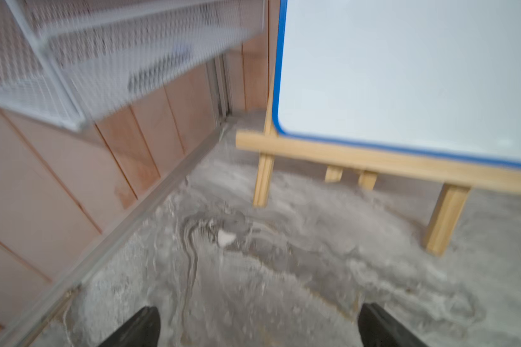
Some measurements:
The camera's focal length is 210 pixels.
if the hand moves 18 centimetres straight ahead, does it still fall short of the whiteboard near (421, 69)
Nope.
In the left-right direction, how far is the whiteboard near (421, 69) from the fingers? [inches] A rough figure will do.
The lateral shift required before the jaws line up with the whiteboard near (421, 69) is 5 inches right.
